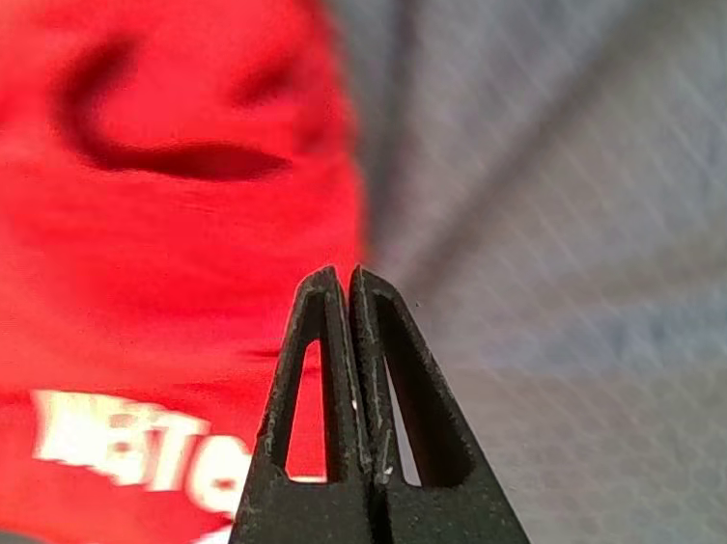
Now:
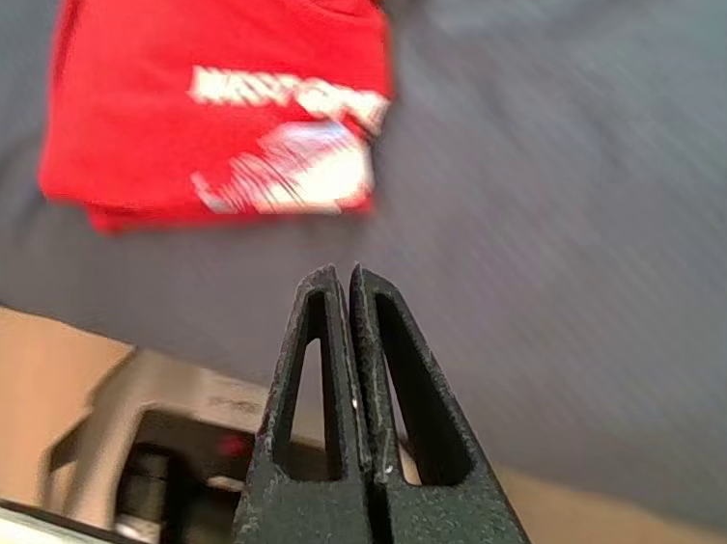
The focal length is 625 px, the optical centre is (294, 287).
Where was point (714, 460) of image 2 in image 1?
out of view
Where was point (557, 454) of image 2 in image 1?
out of view
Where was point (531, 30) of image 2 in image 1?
[642, 379]
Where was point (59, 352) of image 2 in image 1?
hidden
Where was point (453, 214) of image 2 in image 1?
out of view
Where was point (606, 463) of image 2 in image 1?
out of view
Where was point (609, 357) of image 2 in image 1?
out of view
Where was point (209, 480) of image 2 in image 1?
hidden
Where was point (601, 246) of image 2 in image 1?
out of view
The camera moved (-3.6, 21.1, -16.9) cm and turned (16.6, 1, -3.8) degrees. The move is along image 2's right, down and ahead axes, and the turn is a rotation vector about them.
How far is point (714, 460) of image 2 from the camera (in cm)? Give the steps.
Same point in image 1: out of view, so can't triangulate
Estimated depth ≈ 29.3 cm
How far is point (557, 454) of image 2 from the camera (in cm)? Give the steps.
Same point in image 1: out of view, so can't triangulate
Estimated depth ≈ 31.9 cm
